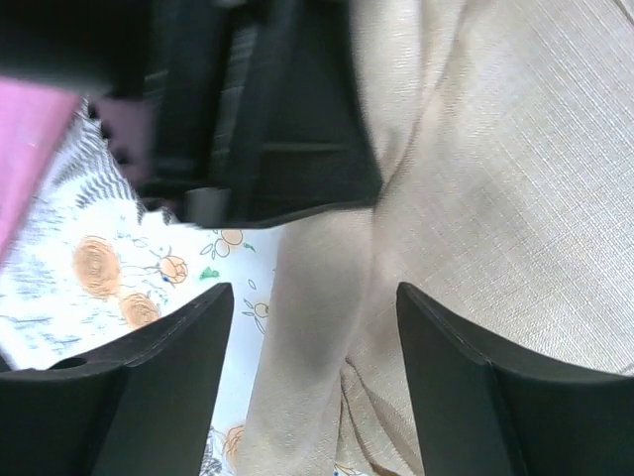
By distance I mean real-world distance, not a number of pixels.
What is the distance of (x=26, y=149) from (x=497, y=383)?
0.268 m

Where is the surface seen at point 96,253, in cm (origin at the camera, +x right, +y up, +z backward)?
(-13.5, -0.7, -23.6)

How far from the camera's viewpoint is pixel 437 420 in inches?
3.92

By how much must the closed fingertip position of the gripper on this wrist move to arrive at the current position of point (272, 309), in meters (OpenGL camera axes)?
(-0.020, -0.013, -0.034)

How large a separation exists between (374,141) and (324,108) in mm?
40

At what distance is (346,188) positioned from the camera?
0.478 feet

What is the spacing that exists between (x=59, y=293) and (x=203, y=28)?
242 millimetres

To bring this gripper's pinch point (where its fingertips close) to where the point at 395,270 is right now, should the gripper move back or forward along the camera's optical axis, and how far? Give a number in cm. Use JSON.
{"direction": "forward", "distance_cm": 3.2}

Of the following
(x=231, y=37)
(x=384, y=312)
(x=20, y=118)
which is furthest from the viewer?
(x=20, y=118)

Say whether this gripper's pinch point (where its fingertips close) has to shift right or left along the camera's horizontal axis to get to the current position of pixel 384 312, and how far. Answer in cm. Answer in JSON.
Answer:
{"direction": "right", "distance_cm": 3.4}

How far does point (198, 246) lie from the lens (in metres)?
0.213

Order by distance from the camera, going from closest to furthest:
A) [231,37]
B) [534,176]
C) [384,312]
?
[231,37] → [534,176] → [384,312]

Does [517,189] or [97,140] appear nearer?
[517,189]

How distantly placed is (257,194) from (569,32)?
0.137 metres

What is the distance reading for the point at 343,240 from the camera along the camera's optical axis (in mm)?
164

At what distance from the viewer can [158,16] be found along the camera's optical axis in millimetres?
69

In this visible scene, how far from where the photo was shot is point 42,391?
4.8 centimetres

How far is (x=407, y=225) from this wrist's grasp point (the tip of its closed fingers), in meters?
0.057

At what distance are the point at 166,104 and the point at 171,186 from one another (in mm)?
16

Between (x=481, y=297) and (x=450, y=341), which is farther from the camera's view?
(x=481, y=297)

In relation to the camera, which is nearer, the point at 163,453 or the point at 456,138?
the point at 163,453

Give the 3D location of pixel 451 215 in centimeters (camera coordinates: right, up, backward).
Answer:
(5.9, 1.2, -17.0)

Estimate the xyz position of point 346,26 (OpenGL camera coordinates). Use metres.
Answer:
(0.008, 0.058, -0.104)

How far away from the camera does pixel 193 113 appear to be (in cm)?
7.8

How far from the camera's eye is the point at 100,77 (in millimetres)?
82

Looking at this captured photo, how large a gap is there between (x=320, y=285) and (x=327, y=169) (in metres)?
0.054

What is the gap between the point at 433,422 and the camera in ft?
0.336
